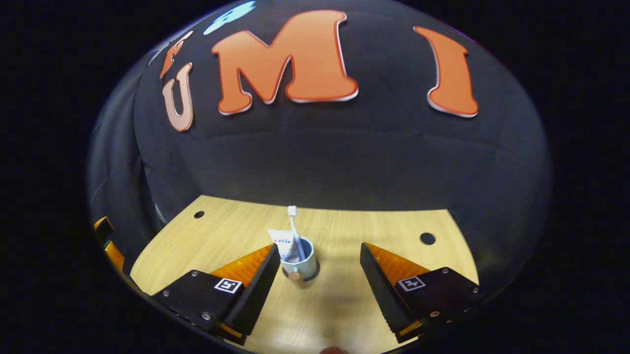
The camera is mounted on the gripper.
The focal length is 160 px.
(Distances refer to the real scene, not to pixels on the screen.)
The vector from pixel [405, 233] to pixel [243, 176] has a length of 22 inches.
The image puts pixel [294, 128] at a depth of 14 inches.
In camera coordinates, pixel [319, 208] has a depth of 20 inches.
